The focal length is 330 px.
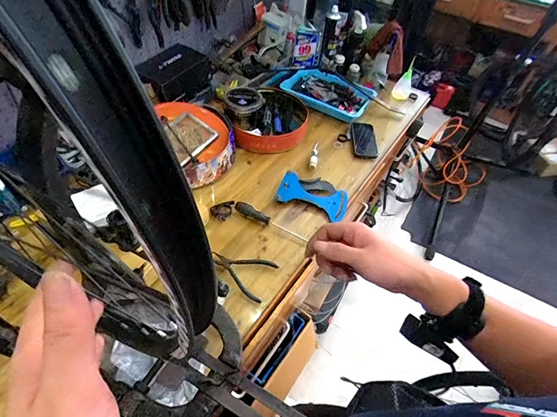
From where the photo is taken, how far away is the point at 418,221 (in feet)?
6.592

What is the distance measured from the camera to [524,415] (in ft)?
0.683

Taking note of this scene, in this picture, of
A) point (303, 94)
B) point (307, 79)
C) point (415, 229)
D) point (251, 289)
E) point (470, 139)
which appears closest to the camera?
point (251, 289)

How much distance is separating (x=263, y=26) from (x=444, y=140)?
154.4cm

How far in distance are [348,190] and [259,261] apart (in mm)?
436

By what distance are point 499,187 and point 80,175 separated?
8.526 feet

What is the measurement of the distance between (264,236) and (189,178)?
0.258 meters

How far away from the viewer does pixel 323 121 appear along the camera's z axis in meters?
1.158

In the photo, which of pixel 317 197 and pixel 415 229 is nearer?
pixel 317 197

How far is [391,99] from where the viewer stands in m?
1.404

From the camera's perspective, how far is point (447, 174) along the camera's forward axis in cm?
210.4

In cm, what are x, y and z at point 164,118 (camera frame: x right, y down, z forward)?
(-32.0, -25.3, 93.1)

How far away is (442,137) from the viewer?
86.12 inches

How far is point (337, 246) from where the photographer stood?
15.21 inches

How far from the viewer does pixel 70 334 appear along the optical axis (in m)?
0.152

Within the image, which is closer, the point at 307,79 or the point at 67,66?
the point at 67,66

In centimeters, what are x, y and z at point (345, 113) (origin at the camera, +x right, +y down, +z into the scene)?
(24.2, -34.4, 117.5)

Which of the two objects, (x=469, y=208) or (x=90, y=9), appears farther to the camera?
(x=469, y=208)

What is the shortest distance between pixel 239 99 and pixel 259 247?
50.3 centimetres

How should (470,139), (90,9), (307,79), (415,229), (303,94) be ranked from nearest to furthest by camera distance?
(90,9), (303,94), (307,79), (415,229), (470,139)

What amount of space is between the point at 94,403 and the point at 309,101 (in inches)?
45.17

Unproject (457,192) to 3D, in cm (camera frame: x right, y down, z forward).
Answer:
(120.4, -10.9, 215.8)

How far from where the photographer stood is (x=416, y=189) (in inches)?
89.44
